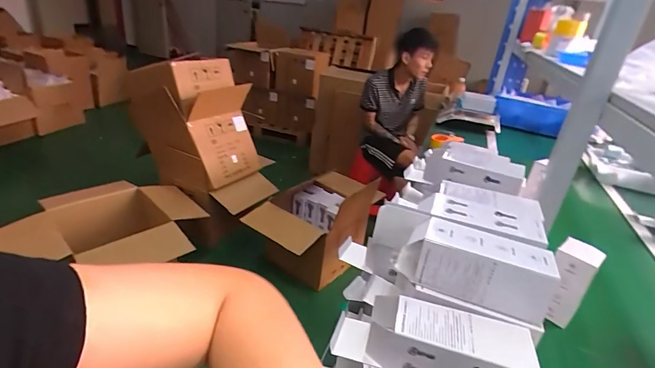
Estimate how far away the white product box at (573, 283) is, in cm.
76.4
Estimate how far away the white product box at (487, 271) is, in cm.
49.5
